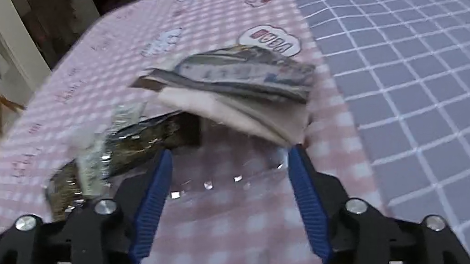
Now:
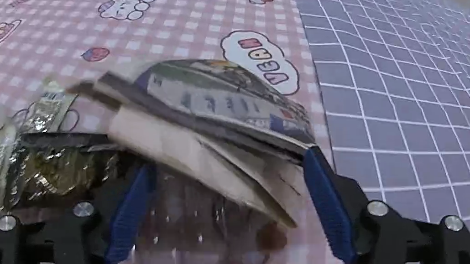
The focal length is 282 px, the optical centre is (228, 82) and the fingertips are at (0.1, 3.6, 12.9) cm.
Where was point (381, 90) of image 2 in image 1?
[370, 26]
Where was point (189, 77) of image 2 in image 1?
[210, 60]
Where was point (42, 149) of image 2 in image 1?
[126, 135]
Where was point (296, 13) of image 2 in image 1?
[291, 1]
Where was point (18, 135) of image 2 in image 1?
[106, 139]
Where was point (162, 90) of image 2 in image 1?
[190, 72]
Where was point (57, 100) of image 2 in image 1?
[129, 112]
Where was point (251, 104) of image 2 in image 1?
[253, 68]
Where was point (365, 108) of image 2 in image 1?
[357, 42]
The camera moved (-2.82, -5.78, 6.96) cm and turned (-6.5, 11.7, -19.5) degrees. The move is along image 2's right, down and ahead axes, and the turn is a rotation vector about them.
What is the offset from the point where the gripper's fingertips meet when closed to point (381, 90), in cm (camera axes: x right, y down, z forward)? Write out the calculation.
Match in image 1: (370, 26)
Lens distortion: large, but it has little effect on this depth
Without the rotation = (370, 26) rotated by (6.5, -11.7, 19.5) degrees = (321, 37)
Parallax in x = 321 - 381 = -60 px
Pixels from centre = 321 - 228 = 93 px
Depth = (focal length * move right - pixels from centre * move ahead) / parallax = (282 * (-2.82) - 93 * 6.96) / (-60) = (-795.24 - 647.28) / (-60) = -1442.52 / (-60) = 24.0 cm
Right of the camera ≈ 14.6 cm
Down from the camera ≈ 0.7 cm
From the fingertips = (right, down, depth) - fingertips = (14.6, 0.7, 24.0) - (0.1, 3.6, 12.9) = (14.5, -2.9, 11.1) cm
Is that point where the fingertips would close? no
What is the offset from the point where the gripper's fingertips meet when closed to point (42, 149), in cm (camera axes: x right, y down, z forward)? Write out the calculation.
Match in image 1: (126, 135)
Lens distortion: too large to triangulate
Depth by eye ≈ 13.6 cm
Right of the camera ≈ -11.0 cm
Down from the camera ≈ 4.0 cm
From the fingertips = (right, down, depth) - fingertips = (-11.0, 4.0, 13.6) - (0.1, 3.6, 12.9) = (-11.1, 0.4, 0.7) cm
Is that point where the fingertips would close? no
